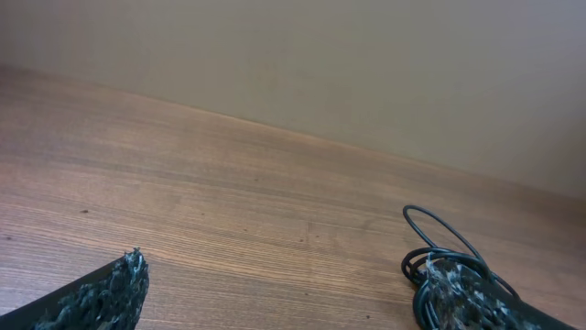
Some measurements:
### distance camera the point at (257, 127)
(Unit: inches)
23.4 in.

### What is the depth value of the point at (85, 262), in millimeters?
260 mm.

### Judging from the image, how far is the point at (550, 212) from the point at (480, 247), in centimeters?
31.8 cm.

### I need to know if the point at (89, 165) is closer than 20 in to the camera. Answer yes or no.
Yes.

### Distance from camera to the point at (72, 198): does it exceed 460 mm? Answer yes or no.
No.

